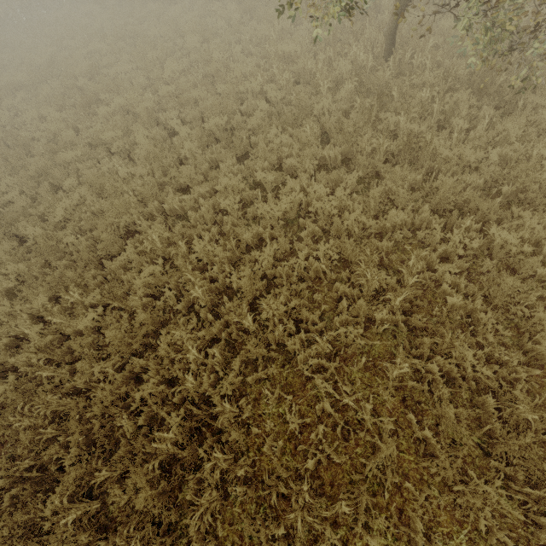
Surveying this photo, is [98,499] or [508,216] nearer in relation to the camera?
[98,499]

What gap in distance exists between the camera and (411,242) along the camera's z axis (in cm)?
494

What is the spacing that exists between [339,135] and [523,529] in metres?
6.95

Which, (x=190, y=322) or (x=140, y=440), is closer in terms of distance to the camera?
(x=140, y=440)

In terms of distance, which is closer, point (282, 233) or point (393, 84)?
point (282, 233)

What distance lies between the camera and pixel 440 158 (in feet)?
17.7

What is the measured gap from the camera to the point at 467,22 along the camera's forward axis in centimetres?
471

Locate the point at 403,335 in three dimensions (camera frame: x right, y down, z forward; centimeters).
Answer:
(201, 96, 420)

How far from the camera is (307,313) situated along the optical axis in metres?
4.41

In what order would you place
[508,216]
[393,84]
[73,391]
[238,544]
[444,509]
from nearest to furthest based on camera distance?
[444,509] < [238,544] < [508,216] < [73,391] < [393,84]

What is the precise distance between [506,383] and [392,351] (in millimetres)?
1419

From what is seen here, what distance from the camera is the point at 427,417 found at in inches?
143

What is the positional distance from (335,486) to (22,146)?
43.3ft

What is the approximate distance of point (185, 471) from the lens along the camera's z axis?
3.68 meters

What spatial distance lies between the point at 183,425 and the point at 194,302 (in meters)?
2.07

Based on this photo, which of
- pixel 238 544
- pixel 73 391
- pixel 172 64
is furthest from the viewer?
pixel 172 64

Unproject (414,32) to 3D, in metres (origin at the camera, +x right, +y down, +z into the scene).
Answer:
(3.67, -6.25, 7.11)

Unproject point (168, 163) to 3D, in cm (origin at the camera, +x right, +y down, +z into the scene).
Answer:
(-280, -294, 732)

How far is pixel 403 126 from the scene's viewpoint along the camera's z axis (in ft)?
19.0

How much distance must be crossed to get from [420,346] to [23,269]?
8.10 meters

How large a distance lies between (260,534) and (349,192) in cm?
539

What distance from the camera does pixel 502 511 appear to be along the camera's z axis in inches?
114

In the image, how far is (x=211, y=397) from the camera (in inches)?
171
